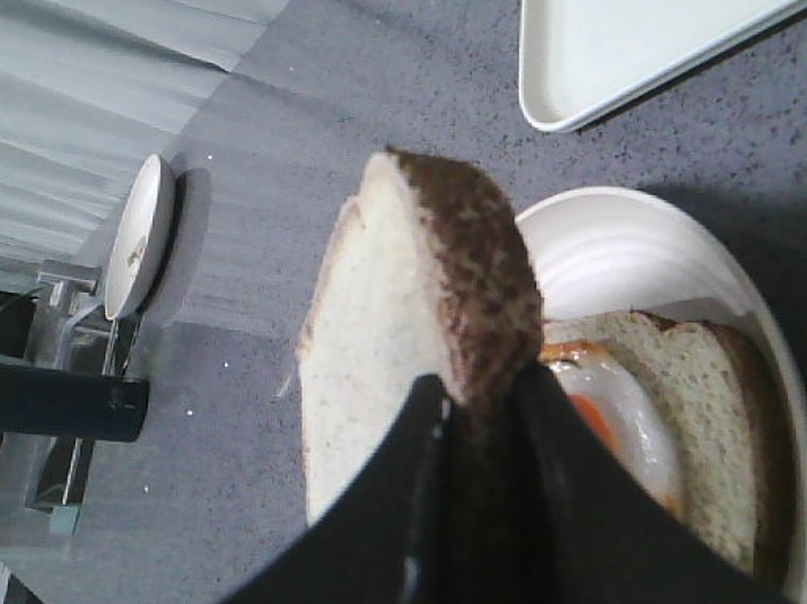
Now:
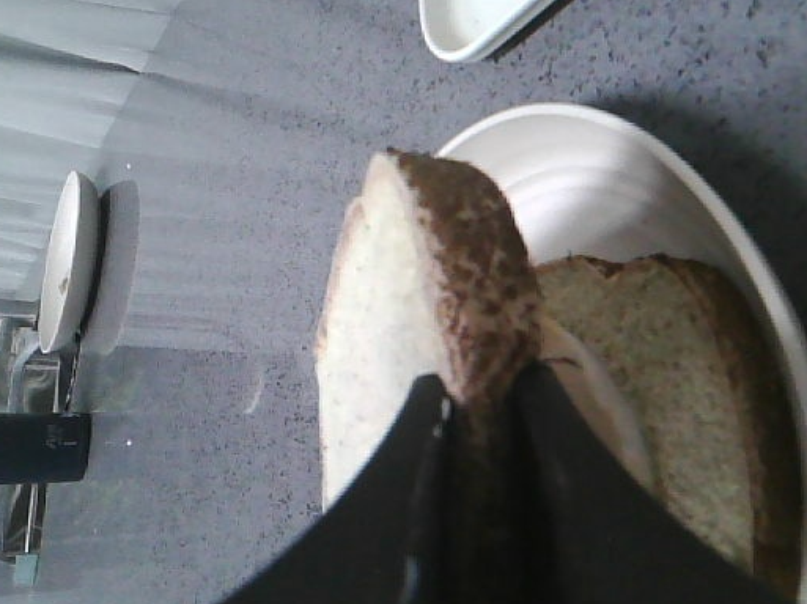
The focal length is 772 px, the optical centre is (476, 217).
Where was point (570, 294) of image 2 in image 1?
[628, 340]
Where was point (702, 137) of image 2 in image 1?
[744, 230]
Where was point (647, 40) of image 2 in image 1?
[709, 143]
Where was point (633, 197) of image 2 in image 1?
[684, 269]
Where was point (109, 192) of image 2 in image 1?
[185, 177]
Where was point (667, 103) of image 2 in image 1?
[720, 197]
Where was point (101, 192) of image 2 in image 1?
[177, 176]
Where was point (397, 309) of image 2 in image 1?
moved
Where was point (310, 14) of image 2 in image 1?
[409, 57]
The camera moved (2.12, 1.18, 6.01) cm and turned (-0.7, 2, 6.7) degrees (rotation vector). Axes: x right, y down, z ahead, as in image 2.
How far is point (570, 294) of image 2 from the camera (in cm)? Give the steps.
Match in image 1: (628, 340)
Lens distortion: small
Without the rotation = (628, 340) rotated by (0.7, -2, -6.7) degrees = (613, 313)
Disparity in x = 613 − 570 = 43 px
Pixels from centre = 613 − 476 = 137 px
Depth = (focal length × move right − pixels from centre × move ahead) ÷ disparity = (772 × 2.12 − 137 × 6.01) ÷ 43 = (1636.64 − 823.37) ÷ 43 = 813.27 ÷ 43 = 18.9 cm
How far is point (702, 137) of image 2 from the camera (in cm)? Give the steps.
Match in image 1: (744, 230)
Lens distortion: small
Without the rotation = (744, 230) rotated by (0.7, -2, -6.7) degrees = (713, 191)
Disparity in y = 191 − 137 = 54 px
Pixels from centre = 191 − 217 = -26 px
Depth = (focal length × move down − pixels from centre × move ahead) ÷ disparity = (772 × 1.18 − (-26) × 6.01) ÷ 54 = (910.96 − (-156.26)) ÷ 54 = 1067.22 ÷ 54 = 19.8 cm
